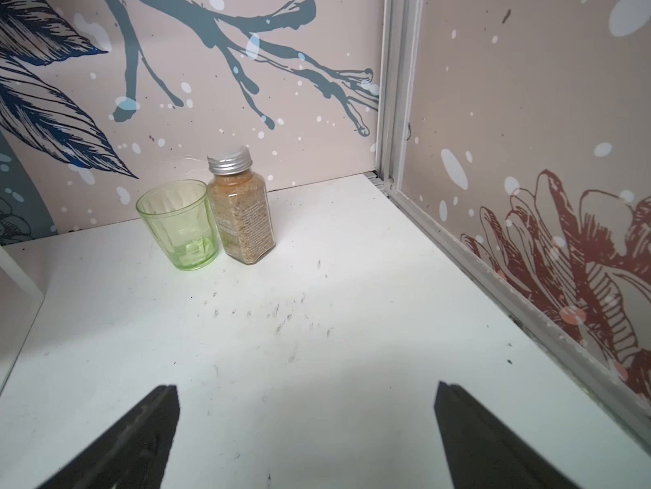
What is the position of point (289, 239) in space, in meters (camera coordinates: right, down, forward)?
(-0.049, -0.006, 0.353)

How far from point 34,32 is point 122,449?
51.2cm

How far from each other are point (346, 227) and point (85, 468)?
0.329 m

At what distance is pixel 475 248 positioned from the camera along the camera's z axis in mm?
391

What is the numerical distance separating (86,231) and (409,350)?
17.98 inches

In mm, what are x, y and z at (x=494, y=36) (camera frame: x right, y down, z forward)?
(180, -209, 309)

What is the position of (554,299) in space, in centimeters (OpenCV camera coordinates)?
(23.7, 5.3, 30.6)

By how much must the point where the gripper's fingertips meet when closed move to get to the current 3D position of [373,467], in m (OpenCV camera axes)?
(0.036, 0.078, 0.077)

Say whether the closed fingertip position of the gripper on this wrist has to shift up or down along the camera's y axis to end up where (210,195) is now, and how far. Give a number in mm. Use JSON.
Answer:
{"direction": "up", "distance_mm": 98}

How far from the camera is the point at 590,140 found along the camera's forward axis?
0.252 m

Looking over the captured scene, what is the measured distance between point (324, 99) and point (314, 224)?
0.236m

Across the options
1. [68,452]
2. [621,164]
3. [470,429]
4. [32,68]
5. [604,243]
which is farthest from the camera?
[32,68]

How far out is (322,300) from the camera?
27.4 cm

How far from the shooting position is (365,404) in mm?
200

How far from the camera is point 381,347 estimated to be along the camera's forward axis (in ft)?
0.773

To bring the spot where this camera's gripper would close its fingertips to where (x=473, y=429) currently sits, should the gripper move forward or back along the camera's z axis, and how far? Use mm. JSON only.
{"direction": "back", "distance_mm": 20}

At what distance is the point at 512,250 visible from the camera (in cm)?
34.1

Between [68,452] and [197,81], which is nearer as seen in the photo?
[68,452]

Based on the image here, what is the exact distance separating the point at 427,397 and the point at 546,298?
0.202 m

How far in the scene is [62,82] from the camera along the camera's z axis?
0.351m

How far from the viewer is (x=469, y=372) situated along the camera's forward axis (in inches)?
8.65

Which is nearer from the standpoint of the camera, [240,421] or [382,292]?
[240,421]

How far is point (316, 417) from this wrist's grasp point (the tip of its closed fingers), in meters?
0.116

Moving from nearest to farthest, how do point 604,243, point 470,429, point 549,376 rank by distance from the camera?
point 470,429, point 549,376, point 604,243

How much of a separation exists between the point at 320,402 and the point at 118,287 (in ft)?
0.828

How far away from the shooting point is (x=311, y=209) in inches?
16.16

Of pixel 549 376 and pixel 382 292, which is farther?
pixel 382 292
